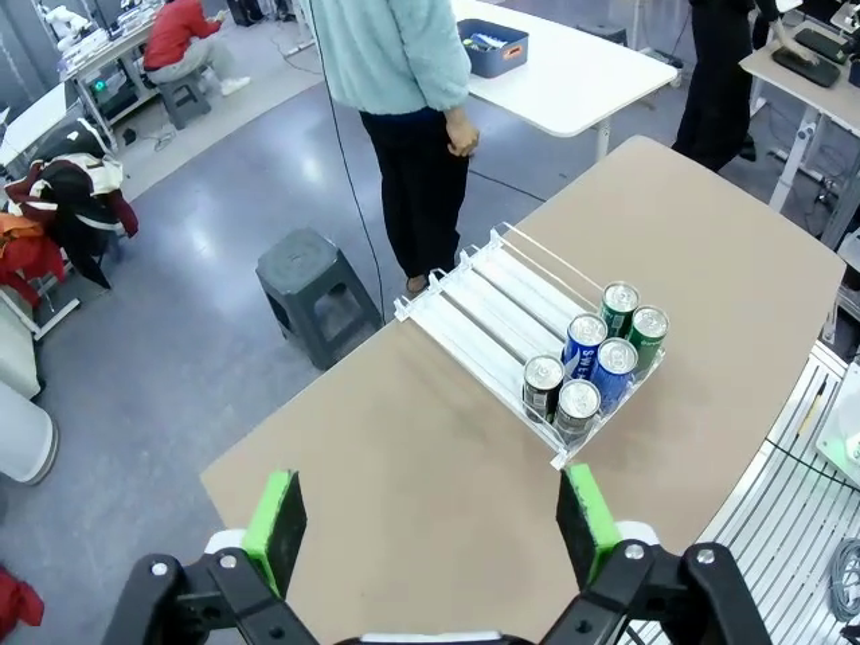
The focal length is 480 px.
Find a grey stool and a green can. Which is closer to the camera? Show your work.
Grey stool: at (303, 268), depth ≈ 159.3 cm
Green can: at (649, 328), depth ≈ 59.2 cm
Depths: 59.2 < 159.3
Answer: green can
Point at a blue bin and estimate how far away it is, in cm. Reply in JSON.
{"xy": [491, 63], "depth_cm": 123.6}
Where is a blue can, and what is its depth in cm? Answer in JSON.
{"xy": [616, 355], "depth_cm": 57.8}
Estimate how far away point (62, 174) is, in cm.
173.6
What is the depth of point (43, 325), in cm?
220.8
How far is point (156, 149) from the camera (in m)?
3.12
